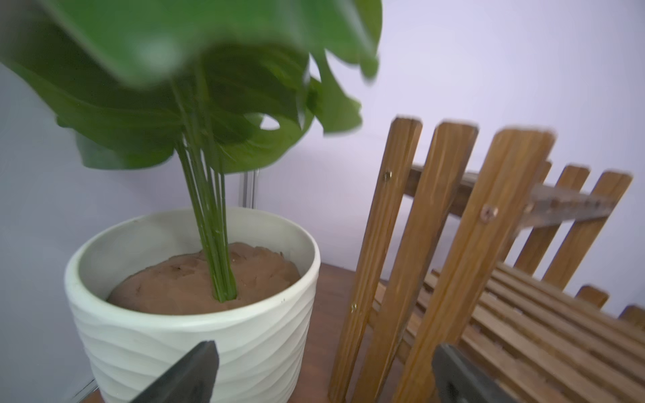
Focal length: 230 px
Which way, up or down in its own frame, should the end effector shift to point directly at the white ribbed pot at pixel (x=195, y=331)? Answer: Go down.
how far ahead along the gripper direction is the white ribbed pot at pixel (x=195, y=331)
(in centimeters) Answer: 3.7cm ahead.
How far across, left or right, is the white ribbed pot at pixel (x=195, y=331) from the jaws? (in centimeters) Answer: My estimate is 8.2cm to the left.
